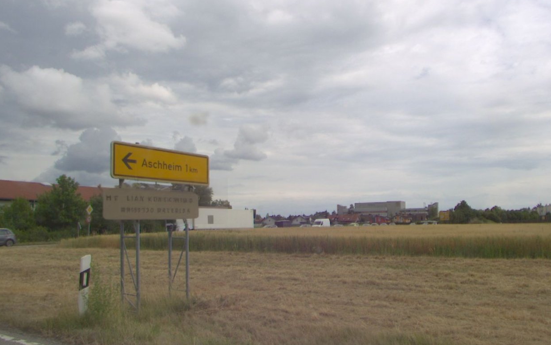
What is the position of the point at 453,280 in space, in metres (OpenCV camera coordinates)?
(4.67, 2.71, 11.03)

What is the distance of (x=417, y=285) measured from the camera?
10.7 m

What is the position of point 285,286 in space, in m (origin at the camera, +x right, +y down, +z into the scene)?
(0.23, 2.72, 10.65)

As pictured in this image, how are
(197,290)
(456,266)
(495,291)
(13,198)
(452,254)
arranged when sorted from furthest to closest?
(13,198) → (452,254) → (456,266) → (197,290) → (495,291)

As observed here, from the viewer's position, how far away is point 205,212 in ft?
29.2

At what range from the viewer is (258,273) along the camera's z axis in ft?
45.1

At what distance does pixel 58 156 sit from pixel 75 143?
35cm

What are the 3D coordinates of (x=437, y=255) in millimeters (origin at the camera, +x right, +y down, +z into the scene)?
(7143, 3492, 18627)

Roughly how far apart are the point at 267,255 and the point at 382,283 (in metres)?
10.3

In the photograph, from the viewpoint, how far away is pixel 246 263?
16.9m

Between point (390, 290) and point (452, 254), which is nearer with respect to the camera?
point (390, 290)

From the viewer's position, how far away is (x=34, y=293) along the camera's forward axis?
10.2 m

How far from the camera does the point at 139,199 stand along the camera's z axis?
308 inches

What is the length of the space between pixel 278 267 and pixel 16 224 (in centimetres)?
4655

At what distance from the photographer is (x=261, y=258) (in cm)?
1917

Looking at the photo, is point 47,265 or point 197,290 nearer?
point 197,290

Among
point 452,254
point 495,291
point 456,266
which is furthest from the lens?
point 452,254

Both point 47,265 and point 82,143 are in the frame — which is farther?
point 47,265

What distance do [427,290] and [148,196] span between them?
635 cm

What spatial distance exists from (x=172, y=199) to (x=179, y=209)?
0.22m

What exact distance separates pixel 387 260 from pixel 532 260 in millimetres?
5407

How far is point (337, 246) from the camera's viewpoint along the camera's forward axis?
853 inches

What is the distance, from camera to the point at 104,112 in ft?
24.6
